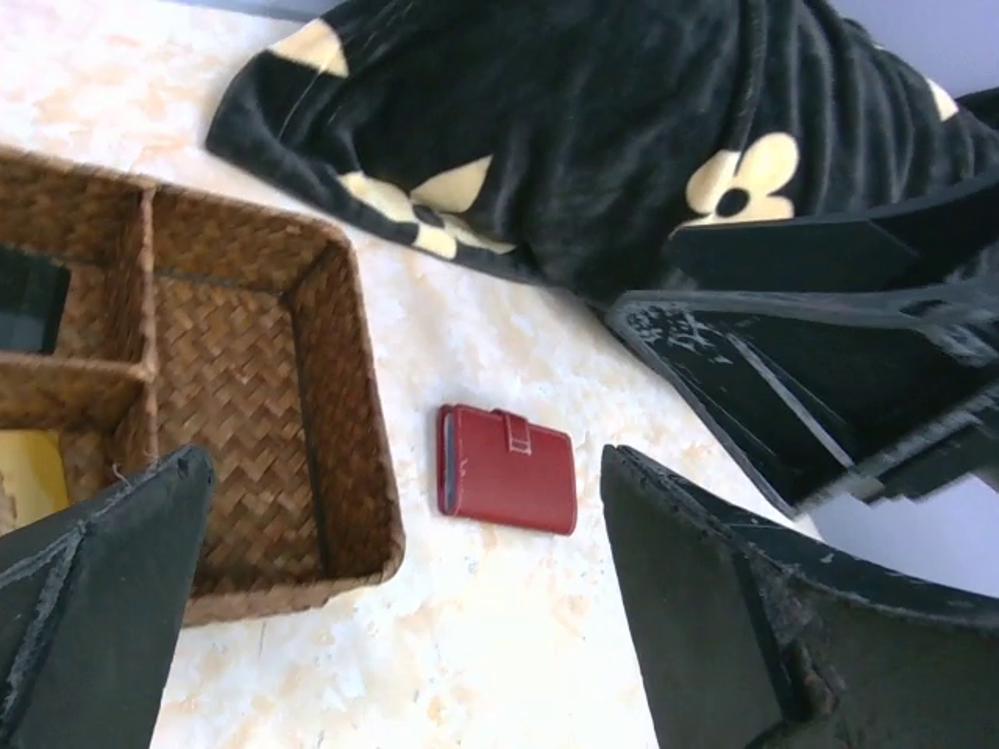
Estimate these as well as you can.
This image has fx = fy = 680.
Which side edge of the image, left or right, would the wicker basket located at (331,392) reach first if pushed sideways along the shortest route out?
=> Left.
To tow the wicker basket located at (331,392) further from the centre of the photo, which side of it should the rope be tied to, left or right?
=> Left.
